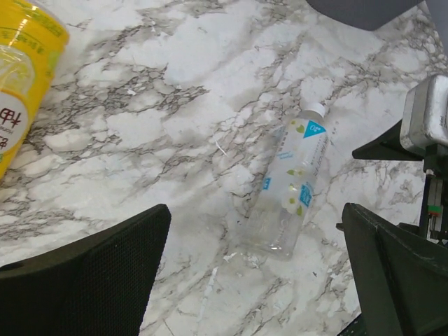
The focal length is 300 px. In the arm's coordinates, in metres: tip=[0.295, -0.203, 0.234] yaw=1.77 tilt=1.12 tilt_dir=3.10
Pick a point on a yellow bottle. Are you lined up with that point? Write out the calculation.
Yellow bottle: at (8, 92)
Where the gripper would land if it went straight down: (172, 220)
Offset right in the picture ≈ -0.145 m
Offset up in the picture ≈ 0.099 m
Picture right, in the arm's axes = (cos(yaw), sin(yaw)) = (cos(1.77), sin(1.77)) = (-0.198, 0.980)
Picture up, in the arm's axes = (-sin(yaw), cos(yaw)) = (-0.980, -0.198)
Move = offset right * picture right + offset up * picture up = -0.145 * (-0.198, 0.980) + 0.099 * (-0.980, -0.198) = (-0.068, -0.162) m
Target = tip + move = (0.295, -0.203) + (-0.068, -0.162) = (0.227, -0.365) m
Distance to move = sqrt((-0.068)^2 + (-0.162)^2) = 0.176 m
Lined up (within 0.02 m)? 0.176 >= 0.02, so no
